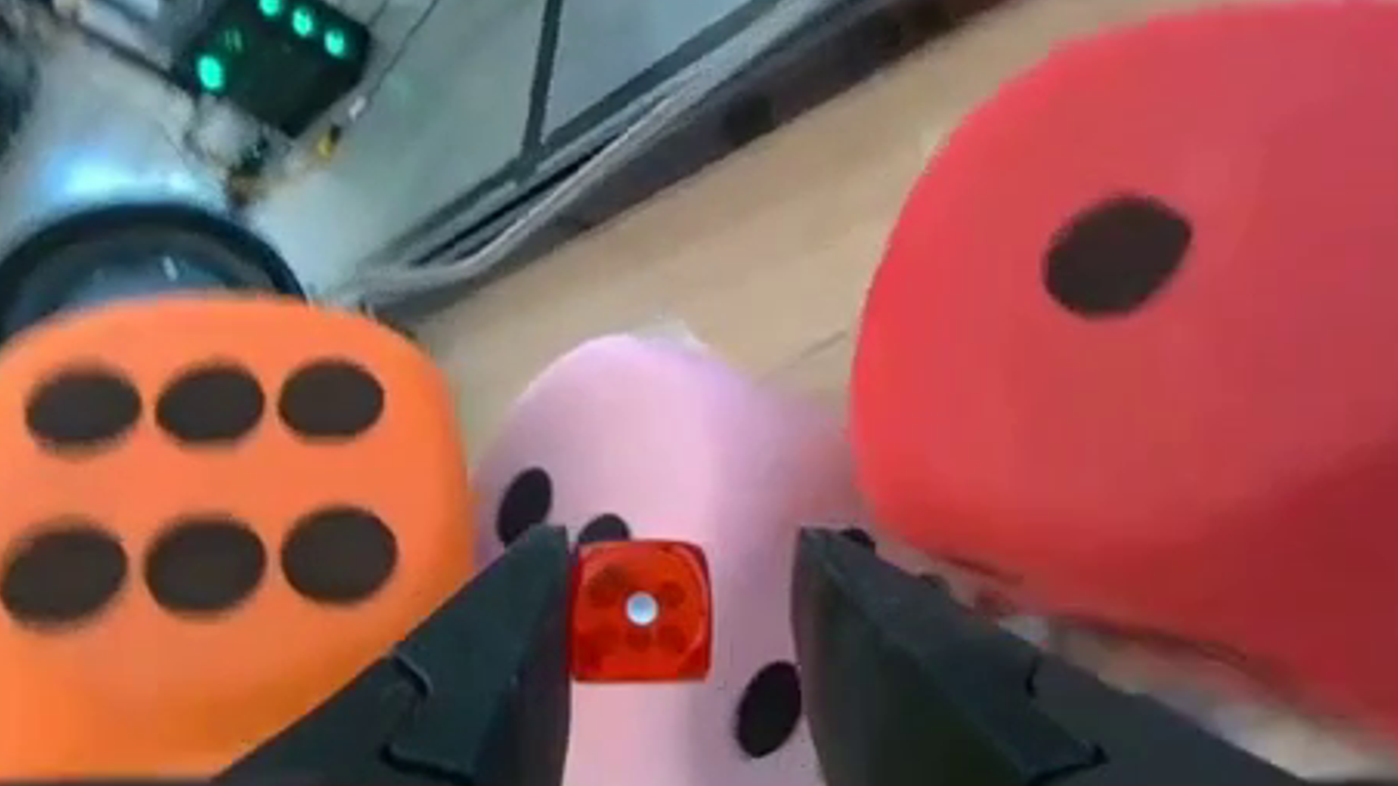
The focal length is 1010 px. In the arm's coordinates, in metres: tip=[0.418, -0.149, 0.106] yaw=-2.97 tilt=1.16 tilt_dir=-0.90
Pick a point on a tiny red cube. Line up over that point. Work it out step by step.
Tiny red cube: at (635, 611)
Spot straight below the gripper: (694, 572)
Offset right in the picture ≈ -0.001 m
Offset up in the picture ≈ -0.006 m
Picture right, in the arm's axes = (cos(yaw), sin(yaw)) = (cos(-2.97), sin(-2.97)) = (-0.985, -0.171)
Picture up, in the arm's axes = (-sin(yaw), cos(yaw)) = (0.171, -0.985)
Move = offset right * picture right + offset up * picture up = -0.001 * (-0.985, -0.171) + (-0.006) * (0.171, -0.985) = (0.000, 0.006) m
Goal = tip + move = (0.418, -0.149) + (0.000, 0.006) = (0.418, -0.143) m
Length of the move = sqrt(0.000^2 + 0.006^2) = 0.006 m
Already lined up (within 0.02 m)? 0.006 < 0.02, so yes
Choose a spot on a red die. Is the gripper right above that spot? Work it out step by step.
Red die: at (1254, 375)
Spot straight below the gripper: (694, 572)
Offset right in the picture ≈ 0.050 m
Offset up in the picture ≈ 0.018 m
Picture right, in the arm's axes = (cos(yaw), sin(yaw)) = (cos(-2.97), sin(-2.97)) = (-0.985, -0.171)
Picture up, in the arm's axes = (-sin(yaw), cos(yaw)) = (0.171, -0.985)
Move = offset right * picture right + offset up * picture up = 0.050 * (-0.985, -0.171) + 0.018 * (0.171, -0.985) = (-0.046, -0.026) m
Goal = tip + move = (0.418, -0.149) + (-0.046, -0.026) = (0.372, -0.175) m
Length of the move = sqrt((-0.046)^2 + (-0.026)^2) = 0.053 m
Lined up (within 0.02 m)? 0.053 >= 0.02, so no
